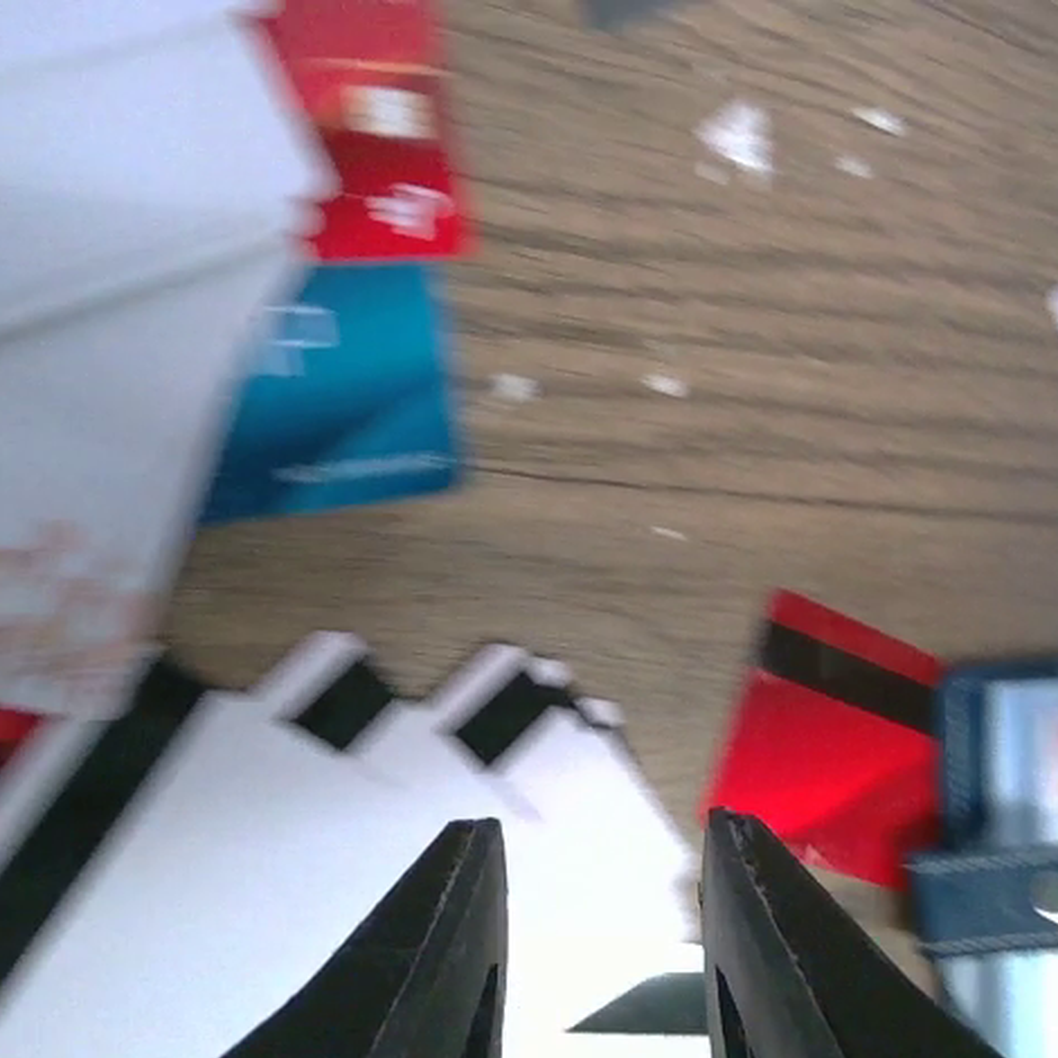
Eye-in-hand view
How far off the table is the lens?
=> 16.0 cm
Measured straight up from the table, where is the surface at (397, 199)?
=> 0.0 cm
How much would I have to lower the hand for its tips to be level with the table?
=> 7.2 cm
